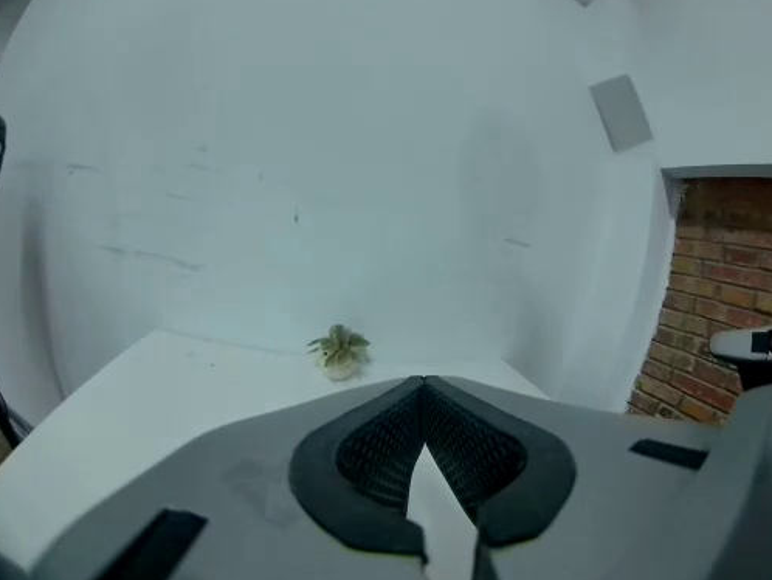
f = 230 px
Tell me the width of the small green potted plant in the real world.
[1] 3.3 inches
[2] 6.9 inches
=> 1
